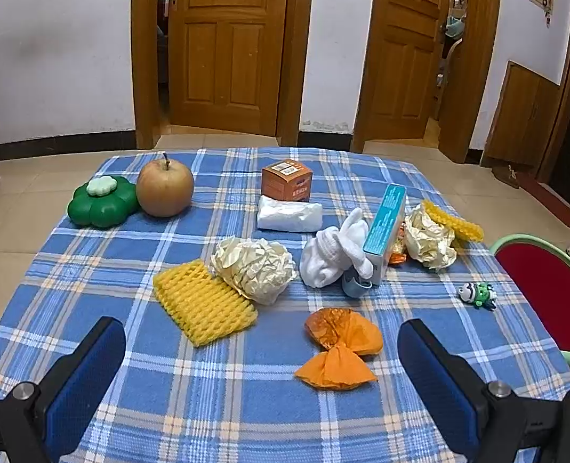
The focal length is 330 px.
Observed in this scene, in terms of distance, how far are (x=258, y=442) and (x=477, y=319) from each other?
236mm

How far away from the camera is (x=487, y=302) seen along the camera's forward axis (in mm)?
289

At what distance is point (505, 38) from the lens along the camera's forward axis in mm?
1627

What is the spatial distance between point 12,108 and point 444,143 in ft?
10.354

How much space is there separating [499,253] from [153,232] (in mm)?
483

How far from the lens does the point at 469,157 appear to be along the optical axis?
7.328 ft

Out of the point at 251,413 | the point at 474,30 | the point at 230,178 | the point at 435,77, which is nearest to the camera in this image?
the point at 251,413

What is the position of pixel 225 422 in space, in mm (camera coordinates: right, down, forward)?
(-37, 125, 185)

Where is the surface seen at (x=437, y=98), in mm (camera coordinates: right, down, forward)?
(1521, -1296, 2794)

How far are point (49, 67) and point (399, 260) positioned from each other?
2072mm

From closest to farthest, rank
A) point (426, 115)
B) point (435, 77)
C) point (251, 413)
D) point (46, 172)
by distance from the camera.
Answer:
point (251, 413) < point (46, 172) < point (435, 77) < point (426, 115)

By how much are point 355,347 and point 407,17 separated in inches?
93.21

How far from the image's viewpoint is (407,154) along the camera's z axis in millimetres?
2187

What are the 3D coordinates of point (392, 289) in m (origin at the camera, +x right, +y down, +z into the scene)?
(0.106, 0.057, 0.306)

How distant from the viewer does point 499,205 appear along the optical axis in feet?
5.679

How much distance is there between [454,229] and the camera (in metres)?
0.338

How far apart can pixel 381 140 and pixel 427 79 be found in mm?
665

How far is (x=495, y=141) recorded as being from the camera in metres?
2.124

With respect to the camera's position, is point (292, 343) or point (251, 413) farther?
point (292, 343)

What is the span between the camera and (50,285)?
25.0 cm

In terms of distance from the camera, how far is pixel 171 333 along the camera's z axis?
0.237 m

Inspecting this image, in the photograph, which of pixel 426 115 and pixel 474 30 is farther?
pixel 426 115

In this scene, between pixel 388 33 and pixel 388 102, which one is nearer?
pixel 388 33
